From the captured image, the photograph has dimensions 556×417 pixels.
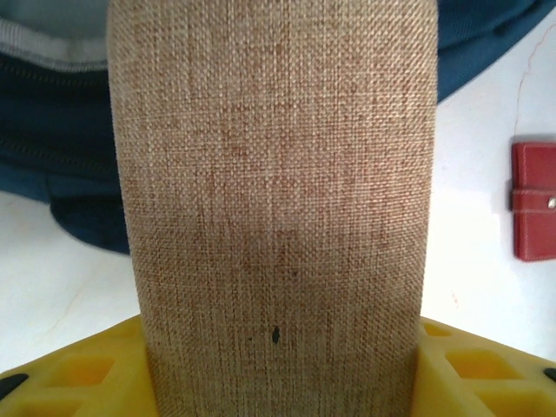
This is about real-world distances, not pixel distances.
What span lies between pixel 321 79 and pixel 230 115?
0.057 ft

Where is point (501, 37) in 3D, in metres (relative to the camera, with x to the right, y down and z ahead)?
(0.075, -0.057, 0.114)

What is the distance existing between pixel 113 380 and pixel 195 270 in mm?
24

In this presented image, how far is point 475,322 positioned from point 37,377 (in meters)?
0.31

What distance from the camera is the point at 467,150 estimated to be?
27.4cm

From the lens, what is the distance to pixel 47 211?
0.513 ft

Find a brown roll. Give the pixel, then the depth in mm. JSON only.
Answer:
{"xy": [274, 191], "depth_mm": 63}

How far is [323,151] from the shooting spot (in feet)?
0.20

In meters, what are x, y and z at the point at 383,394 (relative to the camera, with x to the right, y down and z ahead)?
(0.022, 0.039, 0.071)

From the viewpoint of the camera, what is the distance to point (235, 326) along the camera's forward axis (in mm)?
68

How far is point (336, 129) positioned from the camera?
62mm

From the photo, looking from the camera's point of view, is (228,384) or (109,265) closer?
(228,384)

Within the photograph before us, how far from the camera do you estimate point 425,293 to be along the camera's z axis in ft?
0.84

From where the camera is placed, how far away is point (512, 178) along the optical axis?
298 millimetres

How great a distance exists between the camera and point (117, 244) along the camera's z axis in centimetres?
11.5

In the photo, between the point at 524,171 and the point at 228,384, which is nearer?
the point at 228,384

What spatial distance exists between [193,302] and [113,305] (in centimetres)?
12.3

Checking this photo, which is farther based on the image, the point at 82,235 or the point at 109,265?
the point at 109,265
